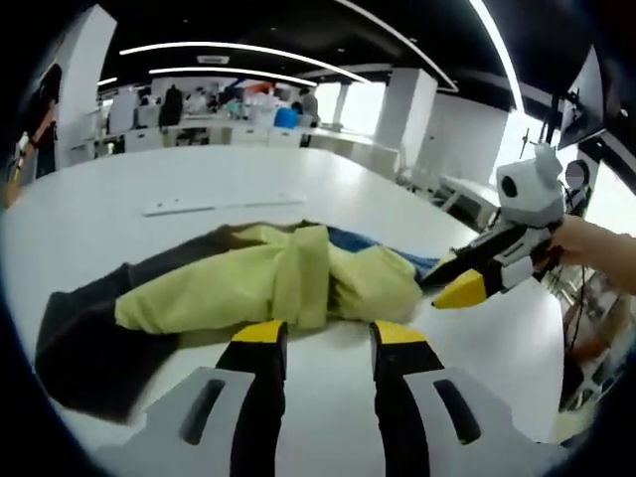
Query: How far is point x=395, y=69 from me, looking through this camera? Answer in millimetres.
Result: The camera is 3115 mm from point x=395, y=69.
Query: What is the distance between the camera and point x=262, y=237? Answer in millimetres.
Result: 243 mm, roughly.
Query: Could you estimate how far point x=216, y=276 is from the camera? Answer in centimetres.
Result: 14.3 cm.
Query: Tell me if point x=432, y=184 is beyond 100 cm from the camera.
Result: yep
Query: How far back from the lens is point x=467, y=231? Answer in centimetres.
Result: It's 49.2 cm away.
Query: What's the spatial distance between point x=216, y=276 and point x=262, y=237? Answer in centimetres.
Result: I get 10.5 cm.
